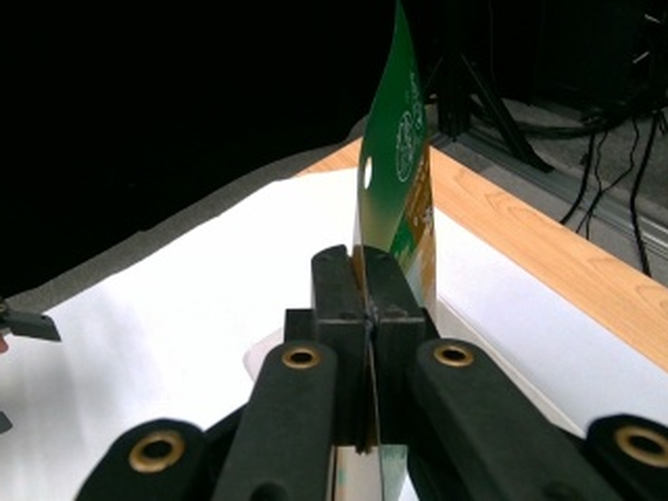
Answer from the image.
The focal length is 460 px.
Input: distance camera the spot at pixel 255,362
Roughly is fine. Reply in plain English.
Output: Depth: 29cm.
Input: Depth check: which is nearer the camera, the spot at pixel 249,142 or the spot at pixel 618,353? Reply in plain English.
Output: The spot at pixel 618,353, it seems.
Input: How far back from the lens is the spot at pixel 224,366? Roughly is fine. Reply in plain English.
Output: Depth: 39cm.
